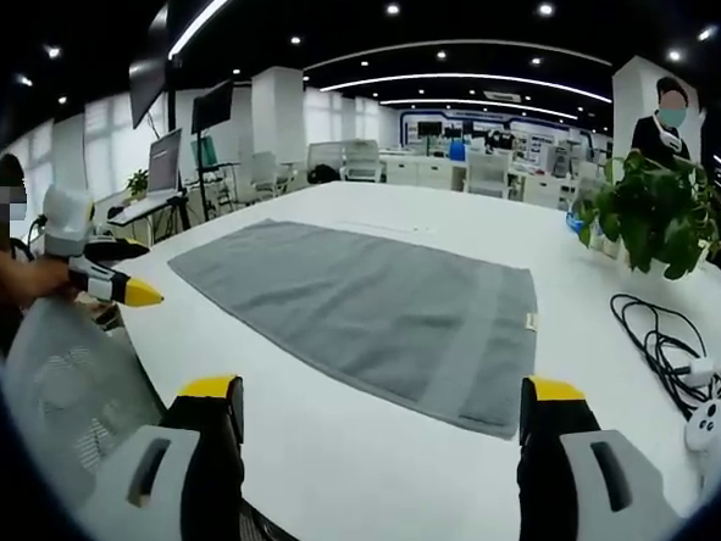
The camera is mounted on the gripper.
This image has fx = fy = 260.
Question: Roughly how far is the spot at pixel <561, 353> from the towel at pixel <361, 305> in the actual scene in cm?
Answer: 27.4 centimetres

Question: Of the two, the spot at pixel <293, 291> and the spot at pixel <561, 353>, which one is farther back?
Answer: The spot at pixel <293, 291>

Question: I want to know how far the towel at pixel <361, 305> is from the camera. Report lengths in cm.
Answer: 35.1 centimetres

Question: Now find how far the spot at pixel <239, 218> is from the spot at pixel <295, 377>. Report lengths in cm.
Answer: 70.2 centimetres

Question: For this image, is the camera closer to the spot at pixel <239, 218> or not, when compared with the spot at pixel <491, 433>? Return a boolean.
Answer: False

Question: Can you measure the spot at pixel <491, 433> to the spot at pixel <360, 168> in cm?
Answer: 309.8 centimetres

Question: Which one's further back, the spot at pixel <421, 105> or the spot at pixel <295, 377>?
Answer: The spot at pixel <421, 105>

